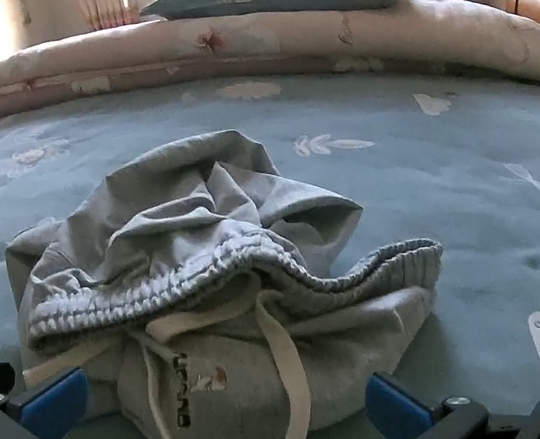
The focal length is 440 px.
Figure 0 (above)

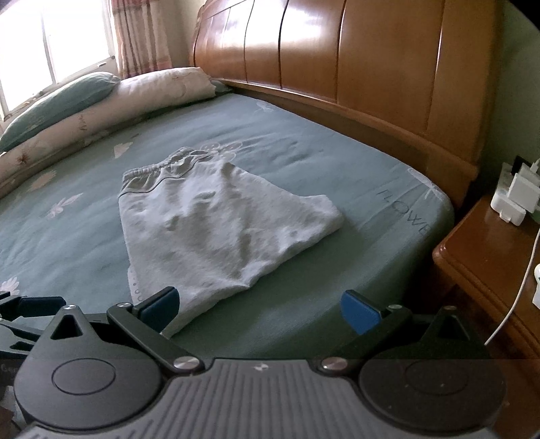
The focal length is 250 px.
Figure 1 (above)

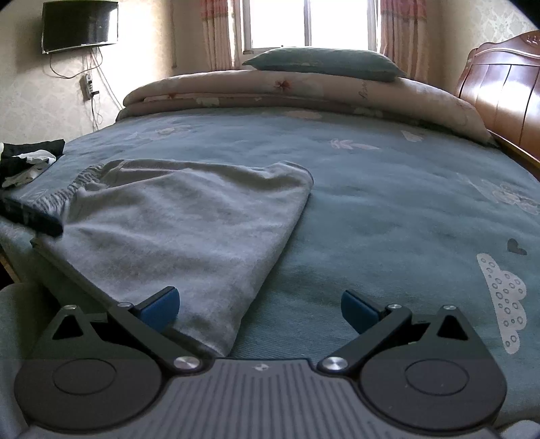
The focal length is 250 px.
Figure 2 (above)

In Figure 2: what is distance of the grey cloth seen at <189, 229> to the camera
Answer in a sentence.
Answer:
The grey cloth seen at <189, 229> lies at roughly 22.1 cm from the camera.
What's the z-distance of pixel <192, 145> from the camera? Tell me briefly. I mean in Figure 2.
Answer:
Pixel <192, 145> has a depth from the camera of 52.4 cm.
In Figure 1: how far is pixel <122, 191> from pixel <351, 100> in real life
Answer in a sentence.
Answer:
The real-world distance between pixel <351, 100> and pixel <122, 191> is approximately 50.6 cm.
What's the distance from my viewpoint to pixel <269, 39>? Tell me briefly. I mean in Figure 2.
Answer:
The distance from the camera to pixel <269, 39> is 203.0 cm.
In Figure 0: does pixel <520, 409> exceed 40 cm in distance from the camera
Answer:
no
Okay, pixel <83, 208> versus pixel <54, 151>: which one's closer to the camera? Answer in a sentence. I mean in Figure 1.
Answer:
The nearer to the camera, of pixel <83, 208> and pixel <54, 151>, is pixel <83, 208>.
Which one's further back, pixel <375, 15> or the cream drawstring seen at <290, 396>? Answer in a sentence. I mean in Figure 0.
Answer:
Between the cream drawstring seen at <290, 396> and pixel <375, 15>, the one that lies farther from the camera is pixel <375, 15>.
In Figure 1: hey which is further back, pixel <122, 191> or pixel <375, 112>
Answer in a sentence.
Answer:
As for pixel <122, 191> and pixel <375, 112>, the farther away is pixel <375, 112>.
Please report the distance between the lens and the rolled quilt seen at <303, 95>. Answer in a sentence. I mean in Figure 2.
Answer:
Seen from the camera, the rolled quilt seen at <303, 95> lies at a depth of 88.3 cm.
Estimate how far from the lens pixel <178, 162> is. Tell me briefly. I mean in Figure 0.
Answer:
The distance from the camera to pixel <178, 162> is 38.7 cm.
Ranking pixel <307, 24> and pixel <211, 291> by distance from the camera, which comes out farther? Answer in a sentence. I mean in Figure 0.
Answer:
Looking at pixel <307, 24> and pixel <211, 291>, the one further back is pixel <307, 24>.
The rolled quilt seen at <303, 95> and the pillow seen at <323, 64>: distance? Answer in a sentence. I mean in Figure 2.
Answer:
The distance of the rolled quilt seen at <303, 95> from the pillow seen at <323, 64> is about 17.6 cm.
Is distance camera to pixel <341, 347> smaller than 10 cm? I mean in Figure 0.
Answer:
no
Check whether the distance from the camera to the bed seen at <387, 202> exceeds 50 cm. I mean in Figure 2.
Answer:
no
